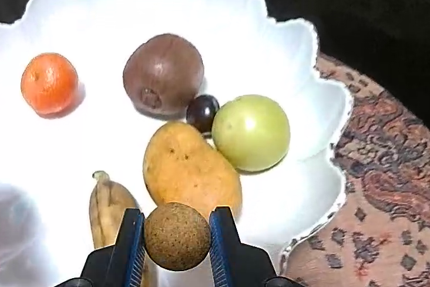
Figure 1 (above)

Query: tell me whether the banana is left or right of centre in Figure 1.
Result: left
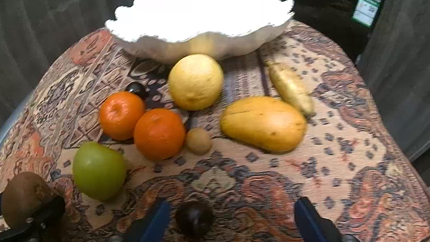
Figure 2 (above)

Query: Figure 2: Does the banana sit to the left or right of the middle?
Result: right
